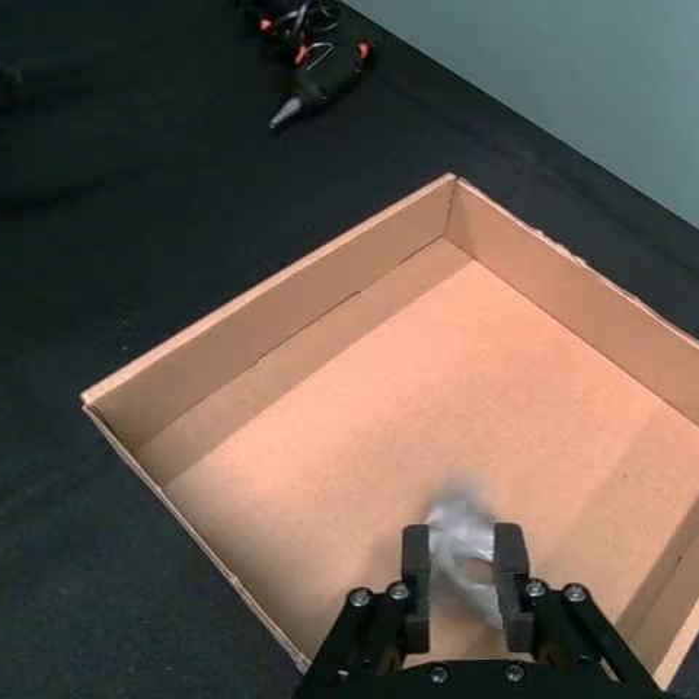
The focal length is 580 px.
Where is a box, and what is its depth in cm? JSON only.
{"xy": [440, 345], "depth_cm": 27.8}
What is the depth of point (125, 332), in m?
0.261
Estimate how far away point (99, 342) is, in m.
0.256
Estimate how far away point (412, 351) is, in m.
0.274
